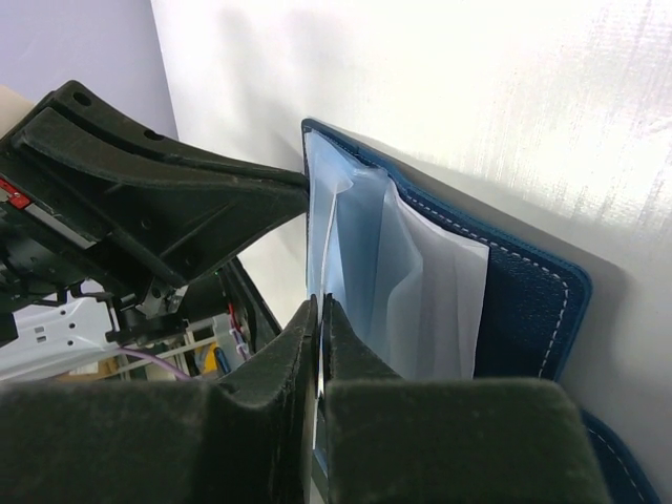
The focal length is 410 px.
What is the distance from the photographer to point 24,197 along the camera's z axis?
169 millimetres

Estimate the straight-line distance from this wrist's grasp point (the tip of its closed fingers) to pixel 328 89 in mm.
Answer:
96

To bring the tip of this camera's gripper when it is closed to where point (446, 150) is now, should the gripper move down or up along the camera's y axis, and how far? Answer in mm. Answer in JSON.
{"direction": "up", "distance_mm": 51}

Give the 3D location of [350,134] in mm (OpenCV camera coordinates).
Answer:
(5, -50, 171)

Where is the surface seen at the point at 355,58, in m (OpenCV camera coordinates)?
(0.006, -0.073, 0.154)

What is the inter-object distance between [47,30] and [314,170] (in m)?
0.602

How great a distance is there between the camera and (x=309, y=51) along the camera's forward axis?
0.608ft

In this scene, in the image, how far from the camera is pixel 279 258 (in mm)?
317

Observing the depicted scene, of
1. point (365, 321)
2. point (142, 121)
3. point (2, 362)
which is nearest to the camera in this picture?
point (365, 321)

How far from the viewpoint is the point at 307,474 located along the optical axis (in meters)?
0.078

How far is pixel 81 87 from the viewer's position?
0.190 meters

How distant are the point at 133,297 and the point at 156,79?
1.855 ft

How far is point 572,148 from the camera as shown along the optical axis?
0.288ft

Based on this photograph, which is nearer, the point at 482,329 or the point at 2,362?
the point at 482,329

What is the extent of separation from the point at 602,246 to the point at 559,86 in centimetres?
3.5

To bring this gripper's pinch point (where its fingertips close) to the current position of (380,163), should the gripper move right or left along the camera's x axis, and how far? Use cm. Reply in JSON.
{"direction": "right", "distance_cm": 2.1}

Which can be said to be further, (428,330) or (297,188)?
(297,188)

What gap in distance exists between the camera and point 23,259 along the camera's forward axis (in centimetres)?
20.6

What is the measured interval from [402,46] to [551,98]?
5.6 centimetres

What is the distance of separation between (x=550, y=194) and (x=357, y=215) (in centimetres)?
6.9

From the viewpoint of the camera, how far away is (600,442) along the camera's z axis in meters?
0.096

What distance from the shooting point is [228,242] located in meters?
0.214

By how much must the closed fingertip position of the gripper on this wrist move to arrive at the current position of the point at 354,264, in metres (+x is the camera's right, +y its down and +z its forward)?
(0.012, -0.016, 0.009)

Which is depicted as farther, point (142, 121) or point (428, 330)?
point (142, 121)

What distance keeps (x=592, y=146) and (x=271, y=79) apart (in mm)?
193

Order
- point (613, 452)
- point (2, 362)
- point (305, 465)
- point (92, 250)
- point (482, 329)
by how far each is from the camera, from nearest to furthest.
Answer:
point (305, 465), point (613, 452), point (482, 329), point (92, 250), point (2, 362)

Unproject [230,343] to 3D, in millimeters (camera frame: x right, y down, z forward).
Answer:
(-190, 157, 723)
